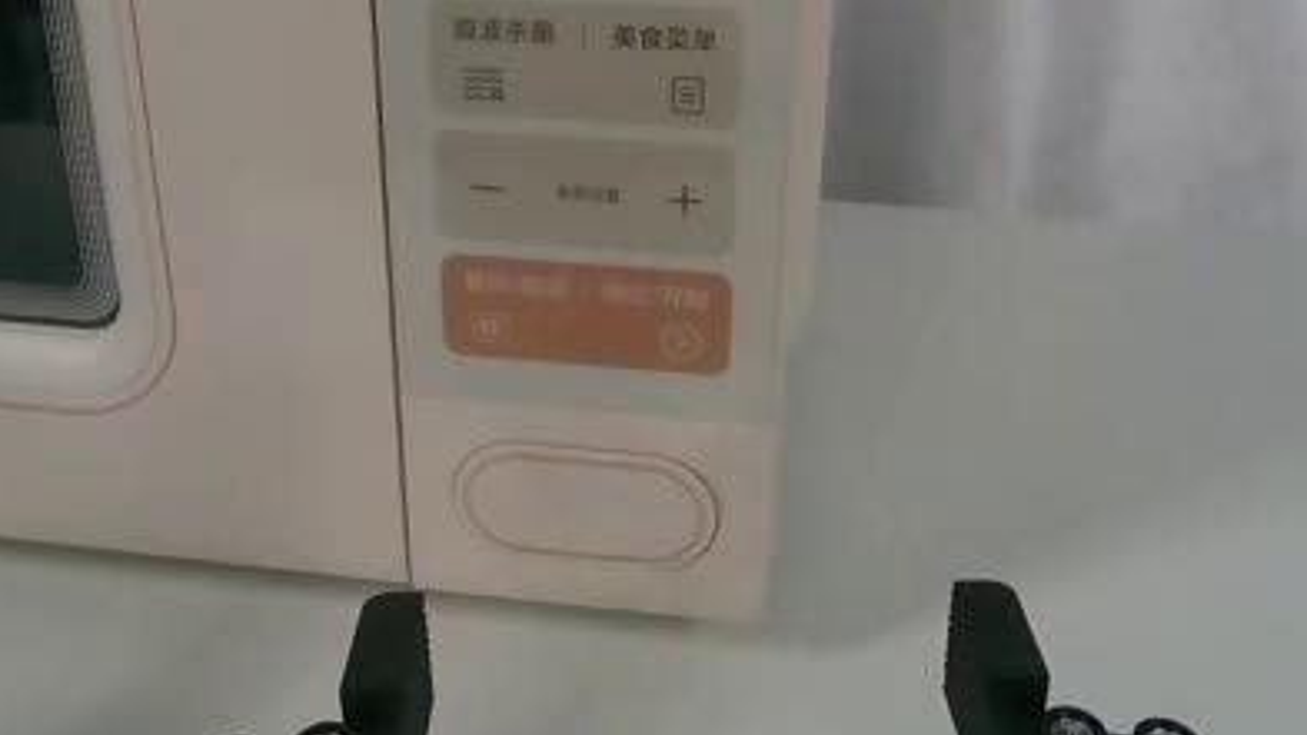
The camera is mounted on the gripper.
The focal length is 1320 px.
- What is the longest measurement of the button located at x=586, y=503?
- 58 mm.
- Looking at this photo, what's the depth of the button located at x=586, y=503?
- The button located at x=586, y=503 sits about 282 mm away.
